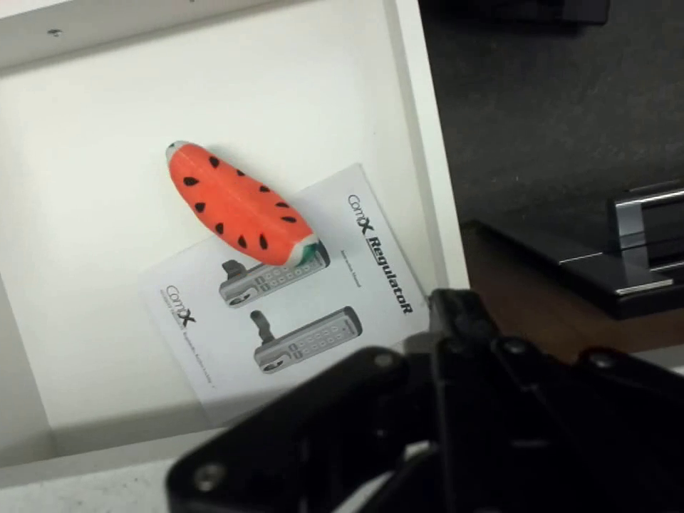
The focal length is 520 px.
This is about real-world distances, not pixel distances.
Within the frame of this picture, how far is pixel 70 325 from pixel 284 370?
0.188 meters

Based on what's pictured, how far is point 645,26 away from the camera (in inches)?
41.02

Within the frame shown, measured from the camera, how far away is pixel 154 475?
0.304 meters

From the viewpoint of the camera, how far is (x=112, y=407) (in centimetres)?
46.6

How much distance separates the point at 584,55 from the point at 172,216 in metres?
0.971

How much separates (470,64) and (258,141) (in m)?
0.803

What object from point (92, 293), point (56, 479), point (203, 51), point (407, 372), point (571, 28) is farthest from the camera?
point (571, 28)

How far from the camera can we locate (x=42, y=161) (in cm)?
43.6

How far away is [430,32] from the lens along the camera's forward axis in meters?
1.079

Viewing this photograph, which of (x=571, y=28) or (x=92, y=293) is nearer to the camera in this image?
(x=92, y=293)

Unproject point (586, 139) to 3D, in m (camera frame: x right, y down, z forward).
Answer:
(0.514, -0.247, 1.088)

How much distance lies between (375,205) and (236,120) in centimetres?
13.1

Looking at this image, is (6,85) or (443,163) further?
(6,85)

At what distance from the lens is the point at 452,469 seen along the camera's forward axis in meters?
0.079

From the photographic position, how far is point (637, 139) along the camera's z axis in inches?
42.47

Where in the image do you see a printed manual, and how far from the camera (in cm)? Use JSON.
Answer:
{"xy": [197, 350], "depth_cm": 45.5}

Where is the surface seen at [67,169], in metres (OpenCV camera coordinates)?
(-0.225, -0.071, 0.436)

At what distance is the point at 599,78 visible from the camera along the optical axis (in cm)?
106.7
